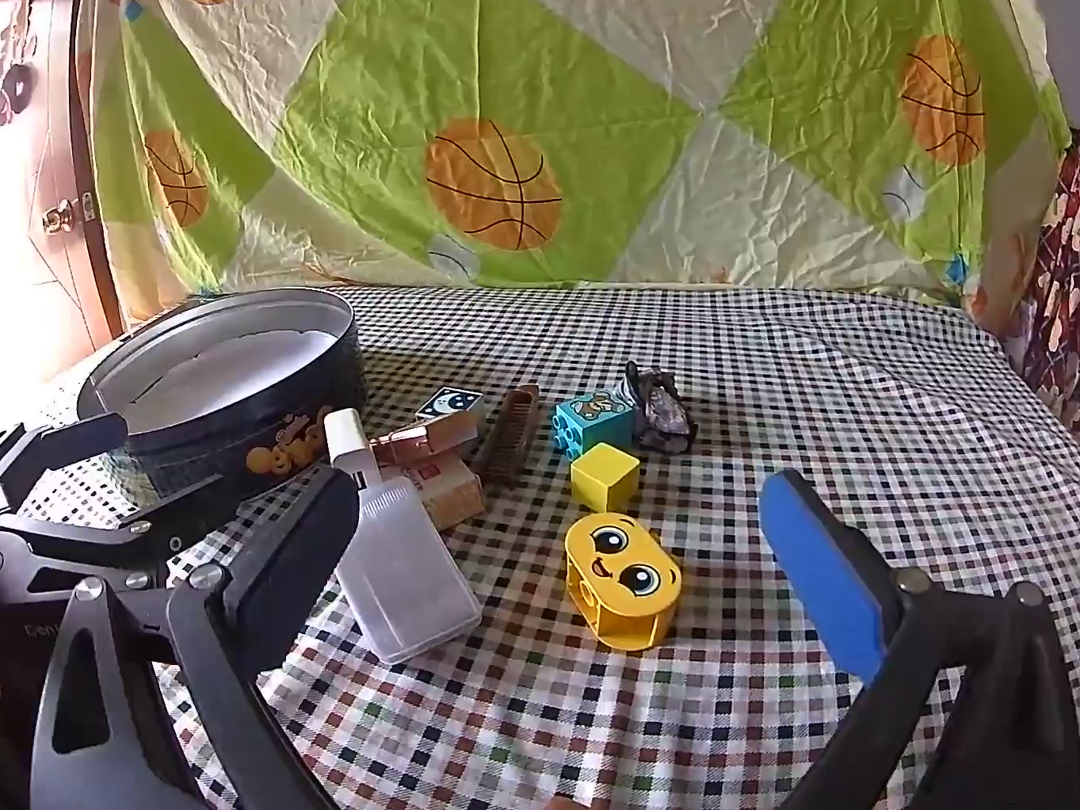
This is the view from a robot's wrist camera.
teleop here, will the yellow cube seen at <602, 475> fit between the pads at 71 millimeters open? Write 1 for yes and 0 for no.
1
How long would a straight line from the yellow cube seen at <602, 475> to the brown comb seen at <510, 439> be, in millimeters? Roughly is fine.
75
